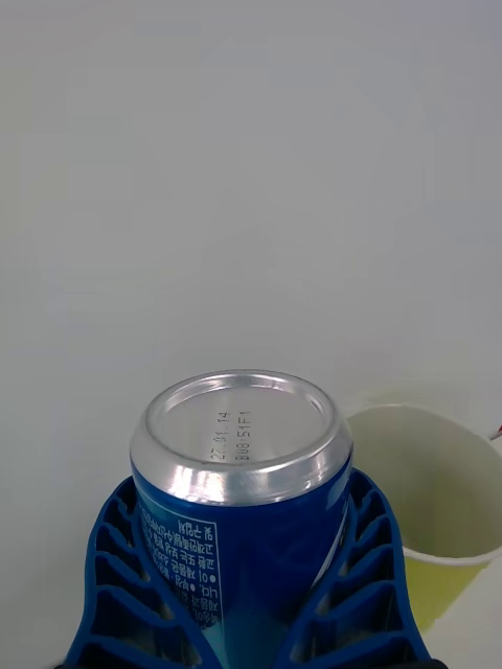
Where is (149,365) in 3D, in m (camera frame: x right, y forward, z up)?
(-0.084, 0.344, -0.024)

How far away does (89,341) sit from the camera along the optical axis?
12.11 inches

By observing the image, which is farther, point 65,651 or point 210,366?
point 65,651

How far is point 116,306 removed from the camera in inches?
12.09

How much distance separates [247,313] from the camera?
1.205 feet

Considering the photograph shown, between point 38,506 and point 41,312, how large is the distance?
0.627ft

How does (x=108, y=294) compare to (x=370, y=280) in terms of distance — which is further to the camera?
(x=370, y=280)

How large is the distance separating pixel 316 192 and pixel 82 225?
19.9 centimetres

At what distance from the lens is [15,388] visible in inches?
11.74

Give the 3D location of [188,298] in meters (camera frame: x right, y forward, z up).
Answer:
(-0.049, 0.334, 0.031)

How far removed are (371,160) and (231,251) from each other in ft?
0.526

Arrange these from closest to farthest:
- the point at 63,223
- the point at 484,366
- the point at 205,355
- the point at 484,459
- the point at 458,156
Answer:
the point at 63,223 → the point at 205,355 → the point at 458,156 → the point at 484,459 → the point at 484,366

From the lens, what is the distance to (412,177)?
1.326ft

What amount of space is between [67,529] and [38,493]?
0.202 feet

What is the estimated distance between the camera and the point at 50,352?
0.298 meters

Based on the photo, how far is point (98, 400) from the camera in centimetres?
33.7

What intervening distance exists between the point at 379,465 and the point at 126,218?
453mm

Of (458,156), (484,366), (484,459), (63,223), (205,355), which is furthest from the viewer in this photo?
(484,366)

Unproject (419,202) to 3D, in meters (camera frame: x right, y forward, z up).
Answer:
(0.175, 0.421, 0.139)

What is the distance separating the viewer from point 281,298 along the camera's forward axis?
381 millimetres

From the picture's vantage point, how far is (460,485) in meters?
0.498

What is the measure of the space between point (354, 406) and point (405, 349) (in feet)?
0.309

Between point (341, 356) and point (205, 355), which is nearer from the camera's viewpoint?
point (205, 355)
